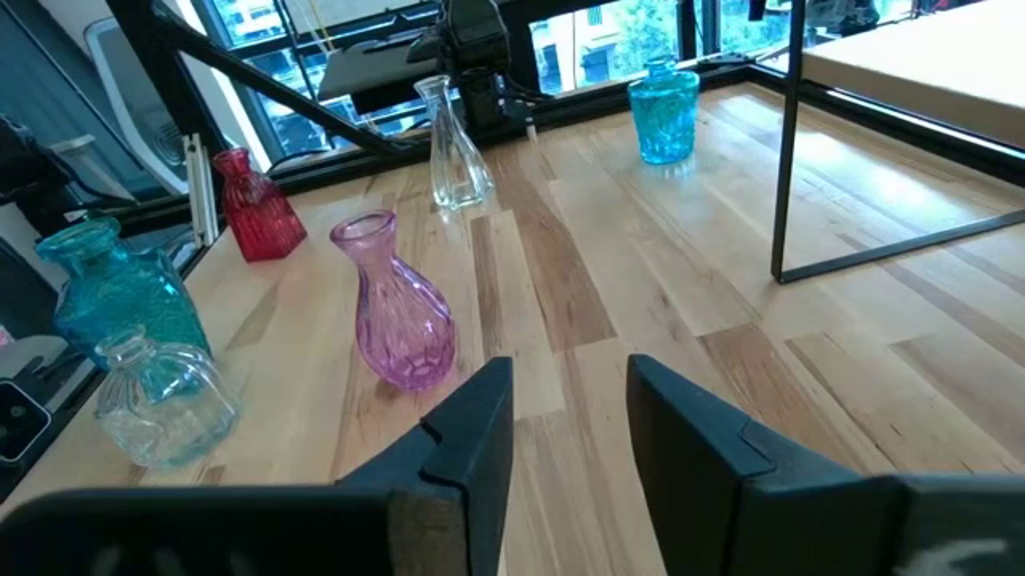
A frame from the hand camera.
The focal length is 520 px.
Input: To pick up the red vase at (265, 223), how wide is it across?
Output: 5.8 centimeters
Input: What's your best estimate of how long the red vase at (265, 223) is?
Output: 11.7 centimeters
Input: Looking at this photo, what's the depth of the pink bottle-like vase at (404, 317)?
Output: 30.5 centimeters
